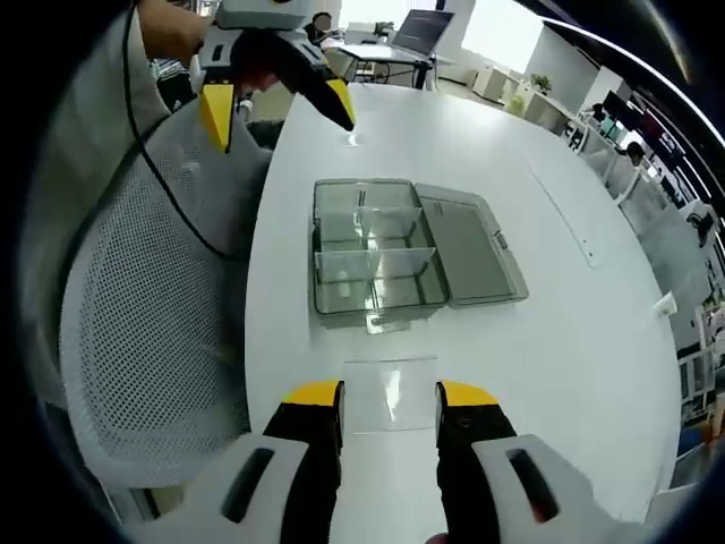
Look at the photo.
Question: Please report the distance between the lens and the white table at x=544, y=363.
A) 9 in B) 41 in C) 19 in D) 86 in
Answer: A

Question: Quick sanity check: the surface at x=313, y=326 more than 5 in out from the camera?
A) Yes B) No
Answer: A

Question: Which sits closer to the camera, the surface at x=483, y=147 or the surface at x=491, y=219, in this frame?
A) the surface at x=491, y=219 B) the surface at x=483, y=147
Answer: A

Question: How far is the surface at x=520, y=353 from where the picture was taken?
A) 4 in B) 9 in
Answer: B

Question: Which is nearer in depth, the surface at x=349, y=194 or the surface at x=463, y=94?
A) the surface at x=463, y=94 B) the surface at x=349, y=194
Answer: B

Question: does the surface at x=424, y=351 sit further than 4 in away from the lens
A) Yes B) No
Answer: A

